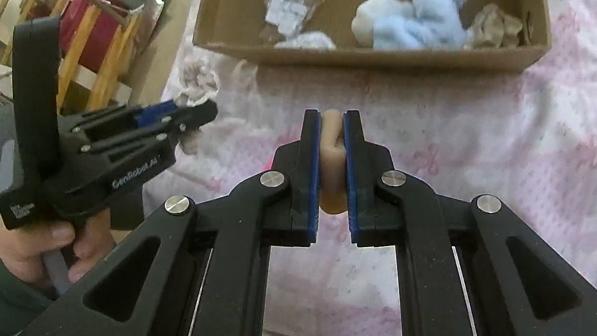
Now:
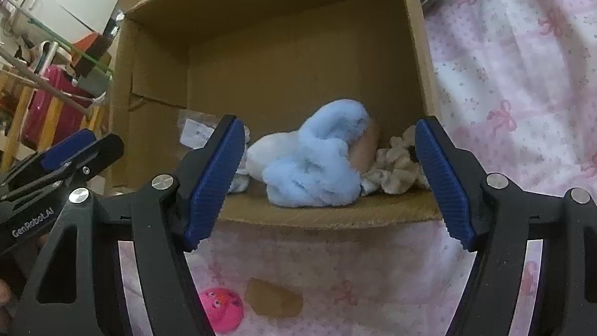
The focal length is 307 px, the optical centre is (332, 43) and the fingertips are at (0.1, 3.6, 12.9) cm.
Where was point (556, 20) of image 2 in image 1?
out of view
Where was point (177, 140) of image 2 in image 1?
[263, 17]
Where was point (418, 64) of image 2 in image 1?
out of view
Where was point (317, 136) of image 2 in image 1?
out of view
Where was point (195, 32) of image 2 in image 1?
out of view
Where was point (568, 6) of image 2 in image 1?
out of view
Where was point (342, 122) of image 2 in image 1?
out of view
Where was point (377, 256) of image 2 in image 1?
[465, 120]
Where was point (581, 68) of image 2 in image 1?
out of view
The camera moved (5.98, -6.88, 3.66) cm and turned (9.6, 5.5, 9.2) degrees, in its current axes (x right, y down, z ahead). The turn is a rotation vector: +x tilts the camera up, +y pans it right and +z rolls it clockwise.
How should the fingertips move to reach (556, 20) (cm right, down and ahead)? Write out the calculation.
Same point in image 1: out of view, so can't triangulate
Depth by eye ≈ 20.1 cm
Right of the camera ≈ 18.4 cm
Down from the camera ≈ -1.9 cm
Offset = (right, down, depth) − fingertips = (18.4, -1.9, 20.1) − (0.1, 3.6, 12.9) = (18.3, -5.5, 7.2) cm
Between the fingers? no
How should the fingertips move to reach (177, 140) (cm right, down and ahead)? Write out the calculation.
Same point in image 1: (263, 17)
Lens distortion: too large to triangulate
Depth by eye ≈ 30.0 cm
Right of the camera ≈ -17.3 cm
Down from the camera ≈ 10.9 cm
Offset = (right, down, depth) − fingertips = (-17.3, 10.9, 30.0) − (0.1, 3.6, 12.9) = (-17.4, 7.3, 17.1) cm
Between the fingers? no
